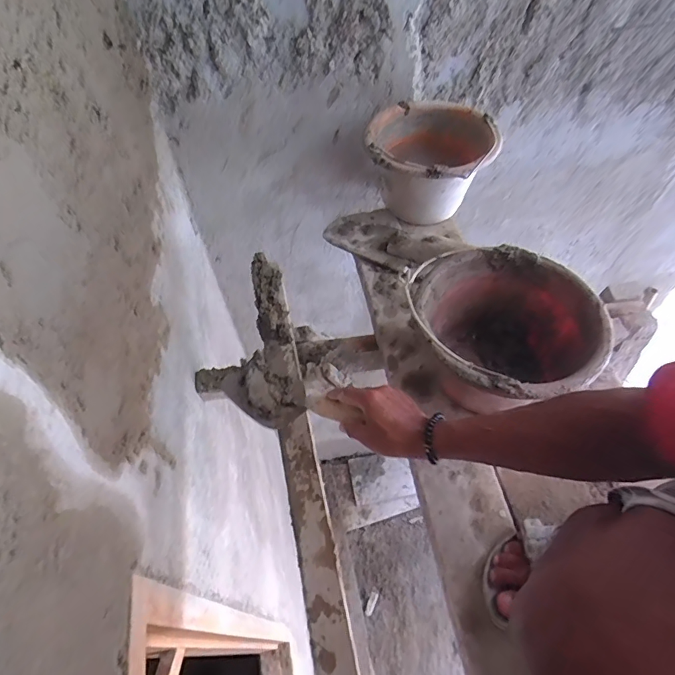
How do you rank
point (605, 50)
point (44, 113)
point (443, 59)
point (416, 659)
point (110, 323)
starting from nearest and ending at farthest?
point (44, 113) → point (110, 323) → point (443, 59) → point (605, 50) → point (416, 659)

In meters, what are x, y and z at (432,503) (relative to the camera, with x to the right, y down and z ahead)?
(0.135, 0.236, 0.631)

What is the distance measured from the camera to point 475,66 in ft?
3.176

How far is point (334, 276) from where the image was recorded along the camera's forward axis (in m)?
1.366

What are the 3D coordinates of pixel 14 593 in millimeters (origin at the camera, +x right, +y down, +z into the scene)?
(-195, 154, 268)

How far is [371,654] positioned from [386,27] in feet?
8.615

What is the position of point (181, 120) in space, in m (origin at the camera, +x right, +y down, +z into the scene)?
(-0.317, -0.439, 0.901)

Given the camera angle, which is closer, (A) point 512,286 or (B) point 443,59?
(A) point 512,286

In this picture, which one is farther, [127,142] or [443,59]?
[443,59]

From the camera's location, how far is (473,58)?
95.4cm

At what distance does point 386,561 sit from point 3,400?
259.6 cm

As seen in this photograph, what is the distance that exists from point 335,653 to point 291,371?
0.400 metres

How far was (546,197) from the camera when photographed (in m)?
1.424

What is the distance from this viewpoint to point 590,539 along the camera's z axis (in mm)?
274

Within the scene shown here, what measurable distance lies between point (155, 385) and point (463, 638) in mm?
498

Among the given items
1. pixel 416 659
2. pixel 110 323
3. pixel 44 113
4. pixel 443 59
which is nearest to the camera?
pixel 44 113

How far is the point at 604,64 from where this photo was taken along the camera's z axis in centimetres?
107.0

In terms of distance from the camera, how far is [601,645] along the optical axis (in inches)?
8.18

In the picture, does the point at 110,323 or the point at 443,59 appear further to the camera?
the point at 443,59

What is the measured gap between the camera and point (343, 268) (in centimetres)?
135.1

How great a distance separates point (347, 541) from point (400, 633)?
0.521m

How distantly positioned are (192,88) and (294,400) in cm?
64.9

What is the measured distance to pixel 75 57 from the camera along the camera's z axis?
0.501 meters
